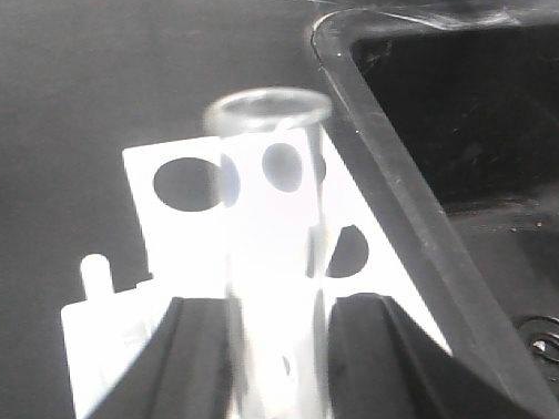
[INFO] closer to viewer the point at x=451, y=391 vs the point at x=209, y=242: the point at x=451, y=391
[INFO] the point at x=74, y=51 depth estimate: 0.341 metres
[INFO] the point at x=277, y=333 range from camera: 0.106 metres
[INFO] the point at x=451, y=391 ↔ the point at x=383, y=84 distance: 0.395 metres
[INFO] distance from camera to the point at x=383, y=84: 0.449 metres
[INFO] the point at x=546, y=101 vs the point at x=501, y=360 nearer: the point at x=501, y=360
